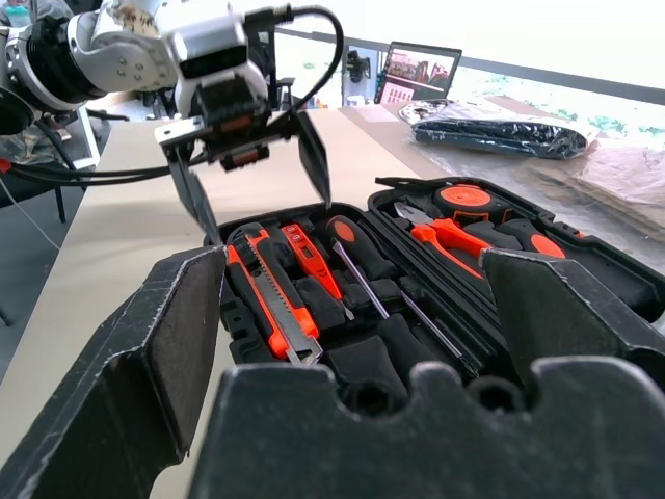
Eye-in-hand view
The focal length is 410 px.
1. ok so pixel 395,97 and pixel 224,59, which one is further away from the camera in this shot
pixel 395,97
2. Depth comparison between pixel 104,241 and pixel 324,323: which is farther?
pixel 104,241
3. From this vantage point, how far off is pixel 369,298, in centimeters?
approx. 27.3cm
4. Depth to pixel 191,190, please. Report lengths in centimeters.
approx. 26.4cm
